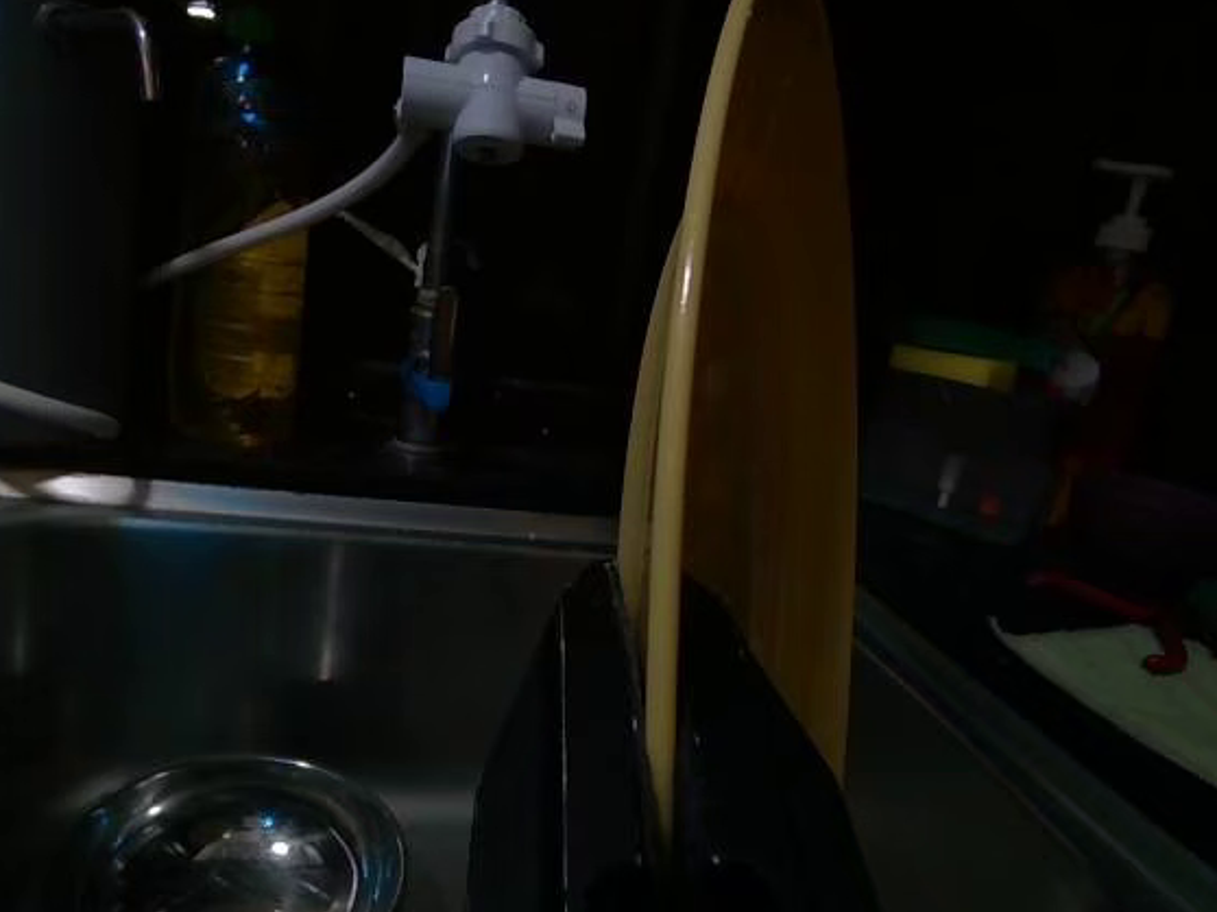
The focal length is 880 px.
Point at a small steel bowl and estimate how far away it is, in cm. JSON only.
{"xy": [241, 878], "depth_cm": 46.8}
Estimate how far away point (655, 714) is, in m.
0.07
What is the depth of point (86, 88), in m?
0.46
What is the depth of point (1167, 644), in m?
0.46
